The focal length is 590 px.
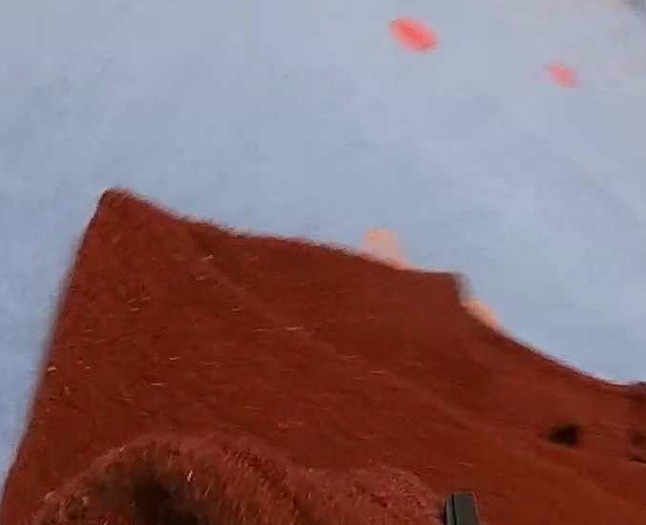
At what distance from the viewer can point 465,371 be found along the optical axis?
35.0cm

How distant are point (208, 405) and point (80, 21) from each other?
0.298 meters

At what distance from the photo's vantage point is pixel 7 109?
12.55 inches

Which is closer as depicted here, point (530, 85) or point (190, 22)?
point (190, 22)

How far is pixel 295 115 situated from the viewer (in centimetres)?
42.1

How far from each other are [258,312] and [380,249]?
114mm

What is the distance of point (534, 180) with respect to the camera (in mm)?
531

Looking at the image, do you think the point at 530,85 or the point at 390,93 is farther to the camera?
the point at 530,85

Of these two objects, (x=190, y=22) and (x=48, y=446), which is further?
(x=190, y=22)

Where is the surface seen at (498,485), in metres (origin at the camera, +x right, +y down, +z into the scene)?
(0.099, 0.126, 0.306)

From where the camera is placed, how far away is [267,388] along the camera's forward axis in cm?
28.4

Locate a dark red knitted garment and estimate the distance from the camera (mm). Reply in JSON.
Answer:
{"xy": [337, 382], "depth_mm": 303}

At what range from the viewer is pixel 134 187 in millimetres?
330

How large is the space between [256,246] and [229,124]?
0.329 feet

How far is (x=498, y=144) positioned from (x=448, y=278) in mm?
205

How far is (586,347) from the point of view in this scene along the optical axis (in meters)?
0.439

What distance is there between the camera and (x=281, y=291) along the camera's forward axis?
328 millimetres

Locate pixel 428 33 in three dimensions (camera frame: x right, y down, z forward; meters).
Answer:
(0.104, -0.247, 0.588)
